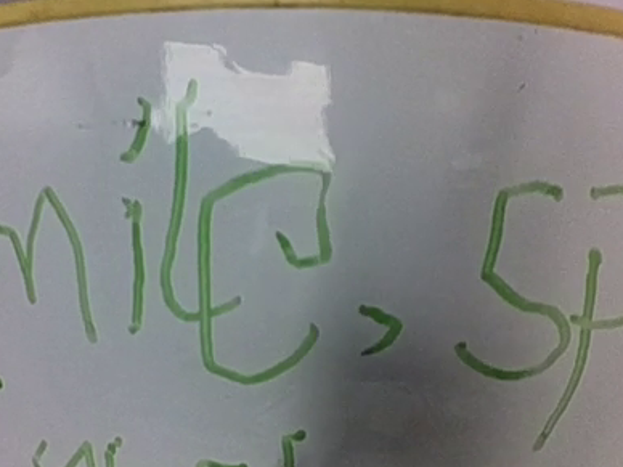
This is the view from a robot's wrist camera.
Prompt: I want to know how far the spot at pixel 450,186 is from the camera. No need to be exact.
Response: ~107 mm

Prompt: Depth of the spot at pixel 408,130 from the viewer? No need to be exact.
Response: ~105 mm

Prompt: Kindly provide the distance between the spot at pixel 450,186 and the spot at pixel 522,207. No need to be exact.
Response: ~16 mm

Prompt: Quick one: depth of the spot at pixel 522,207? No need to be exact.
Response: ~106 mm

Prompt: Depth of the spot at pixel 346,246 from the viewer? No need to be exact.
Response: ~112 mm

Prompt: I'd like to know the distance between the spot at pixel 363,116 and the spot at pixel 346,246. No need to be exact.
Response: ~26 mm

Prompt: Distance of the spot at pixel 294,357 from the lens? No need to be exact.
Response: ~121 mm

